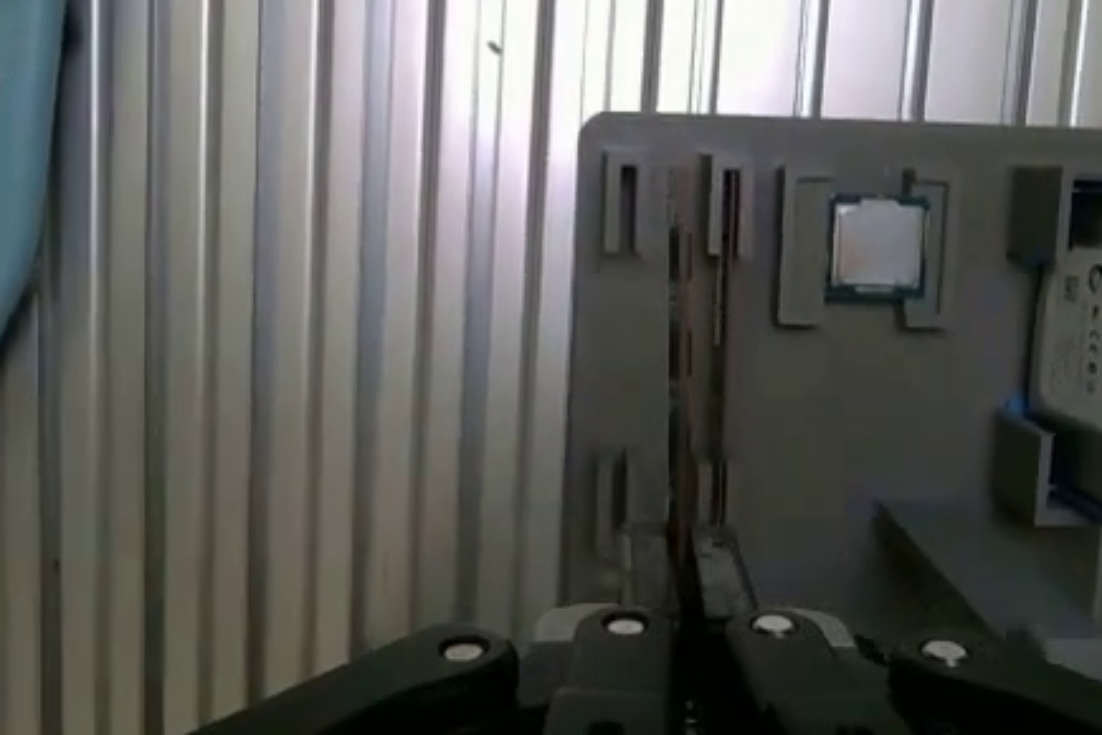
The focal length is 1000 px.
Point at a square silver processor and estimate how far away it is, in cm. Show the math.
Position in the image: (880, 234)
Edges: (879, 198), (879, 295)
Size in pixels = 295 − 198 = 97 px
Real size ≈ 3.4 cm
Depth = focal length × real size ÷ size in pixels = 1000 × 3.4 ÷ 97 = 35.1 cm
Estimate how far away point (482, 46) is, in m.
0.364
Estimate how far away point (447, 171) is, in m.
0.368
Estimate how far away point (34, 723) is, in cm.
38.8
